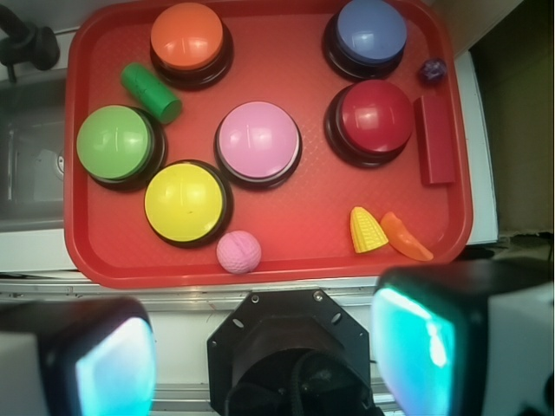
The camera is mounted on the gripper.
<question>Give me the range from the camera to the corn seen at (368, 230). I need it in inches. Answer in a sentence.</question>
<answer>From the viewpoint of this photo, the corn seen at (368, 230) is 10 in away.</answer>
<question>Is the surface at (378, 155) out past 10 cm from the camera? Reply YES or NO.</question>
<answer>YES</answer>
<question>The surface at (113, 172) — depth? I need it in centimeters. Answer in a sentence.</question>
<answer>The z-distance from the camera to the surface at (113, 172) is 26 cm.</answer>
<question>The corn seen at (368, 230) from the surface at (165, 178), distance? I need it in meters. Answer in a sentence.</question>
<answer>Going straight from the corn seen at (368, 230) to the surface at (165, 178) covers 0.19 m.</answer>
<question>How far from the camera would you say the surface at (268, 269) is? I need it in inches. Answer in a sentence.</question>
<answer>The surface at (268, 269) is at a depth of 11 in.</answer>
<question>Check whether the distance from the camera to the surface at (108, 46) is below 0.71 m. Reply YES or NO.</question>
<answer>YES</answer>
